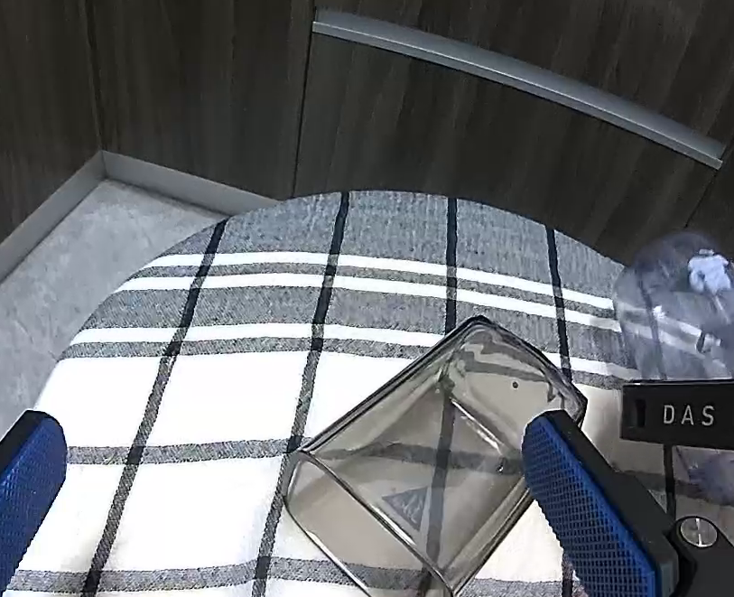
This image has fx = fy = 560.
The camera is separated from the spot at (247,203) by 0.942 m.
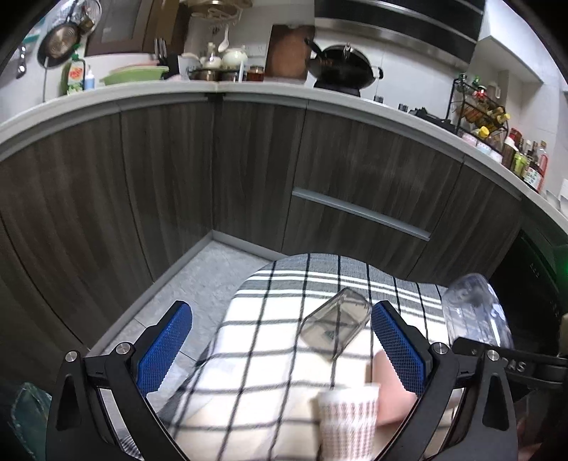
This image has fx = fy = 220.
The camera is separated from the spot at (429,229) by 0.714 m.
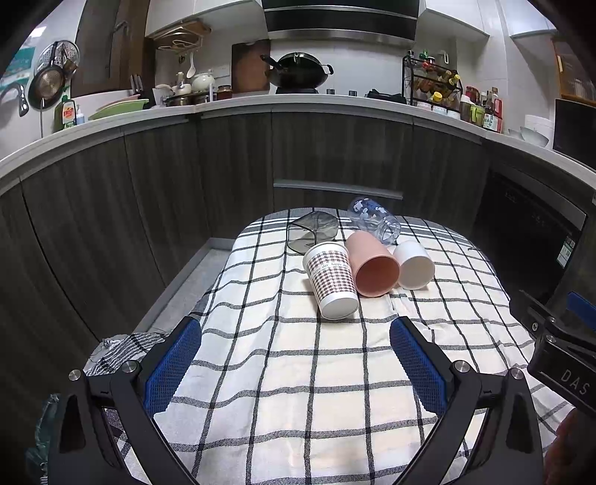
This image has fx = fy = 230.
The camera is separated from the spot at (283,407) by 0.195 m.
